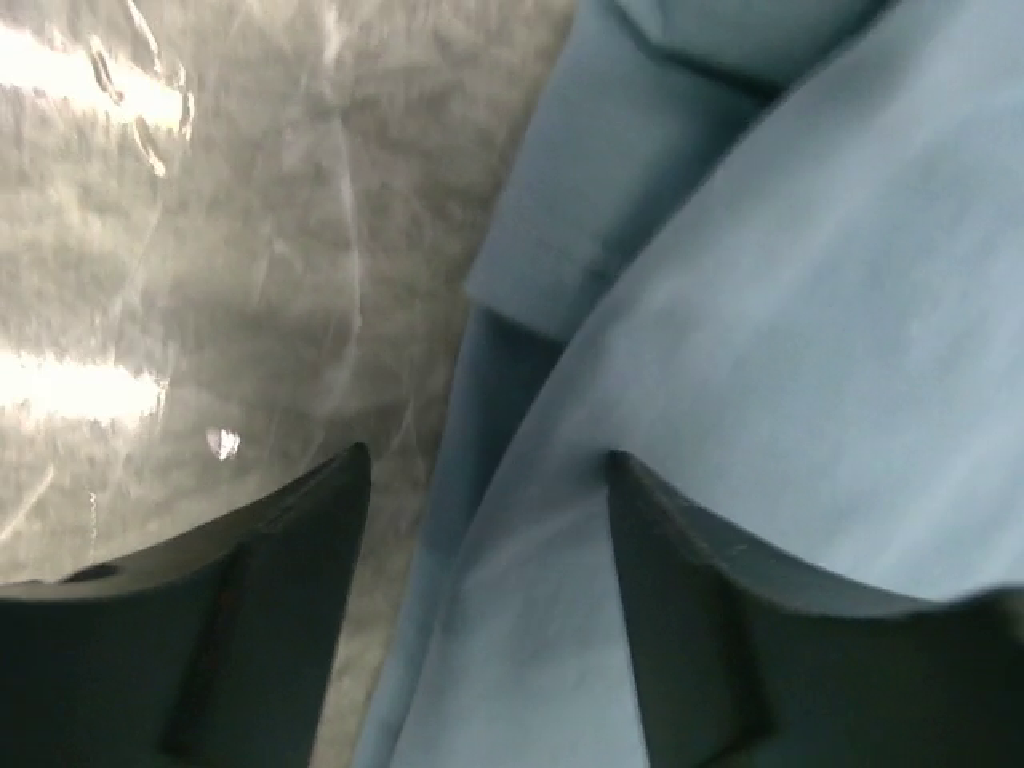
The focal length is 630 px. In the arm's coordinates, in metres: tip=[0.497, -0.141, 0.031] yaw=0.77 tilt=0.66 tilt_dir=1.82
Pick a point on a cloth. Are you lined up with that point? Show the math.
Cloth: at (802, 344)
Where the gripper would land if it went straight down: (475, 450)
Gap right in the picture ≈ 0.080 m
Gap up in the picture ≈ 0.026 m
Picture right, in the arm's axes = (cos(yaw), sin(yaw)) = (cos(0.77), sin(0.77)) = (0.718, 0.696)
Picture up, in the arm's axes = (-sin(yaw), cos(yaw)) = (-0.696, 0.718)
Move = gap right * picture right + gap up * picture up = 0.080 * (0.718, 0.696) + 0.026 * (-0.696, 0.718) = (0.039, 0.074) m
New position = tip + move = (0.497, -0.141) + (0.039, 0.074) = (0.536, -0.067) m
Distance to move = sqrt(0.039^2 + 0.074^2) = 0.084 m
Lined up (within 0.02 m)? 0.084 >= 0.02, so no
